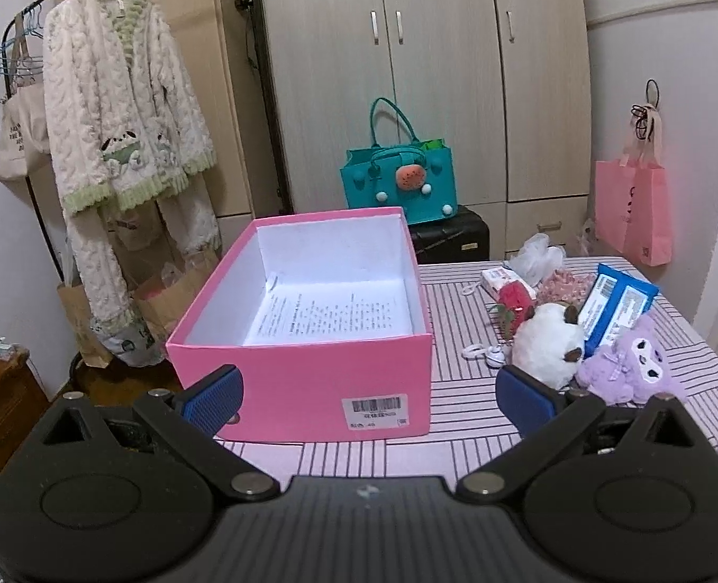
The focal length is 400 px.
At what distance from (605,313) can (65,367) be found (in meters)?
1.700

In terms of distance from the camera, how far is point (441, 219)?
42.22 inches

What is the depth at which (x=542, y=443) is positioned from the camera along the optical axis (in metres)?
0.073

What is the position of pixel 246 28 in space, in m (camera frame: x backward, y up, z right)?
(-1.175, 0.958, -0.419)

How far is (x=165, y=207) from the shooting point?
3.812 ft

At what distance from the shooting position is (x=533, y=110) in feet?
3.609

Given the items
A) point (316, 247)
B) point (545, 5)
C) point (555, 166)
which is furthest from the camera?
point (555, 166)

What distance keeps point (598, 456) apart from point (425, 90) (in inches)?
47.20

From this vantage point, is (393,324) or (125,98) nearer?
(393,324)

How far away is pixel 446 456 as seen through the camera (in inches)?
11.75

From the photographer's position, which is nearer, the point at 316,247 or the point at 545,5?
the point at 316,247

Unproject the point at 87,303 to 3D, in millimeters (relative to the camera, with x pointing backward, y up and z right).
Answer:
(-1146, -53, -949)

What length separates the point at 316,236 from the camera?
1.750ft

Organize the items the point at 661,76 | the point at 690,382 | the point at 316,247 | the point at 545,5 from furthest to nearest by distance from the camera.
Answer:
1. the point at 545,5
2. the point at 661,76
3. the point at 316,247
4. the point at 690,382

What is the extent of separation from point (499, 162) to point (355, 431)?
1122 mm

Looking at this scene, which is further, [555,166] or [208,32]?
[555,166]

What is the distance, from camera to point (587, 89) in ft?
3.474

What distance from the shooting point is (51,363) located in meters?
1.158

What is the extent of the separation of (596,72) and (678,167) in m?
0.537

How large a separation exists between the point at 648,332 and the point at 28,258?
1.691 metres

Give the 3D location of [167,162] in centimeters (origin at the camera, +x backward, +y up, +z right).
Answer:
(-99.5, 36.3, -54.8)

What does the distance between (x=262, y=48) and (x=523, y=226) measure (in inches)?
42.24

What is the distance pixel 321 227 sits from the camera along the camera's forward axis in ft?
1.725
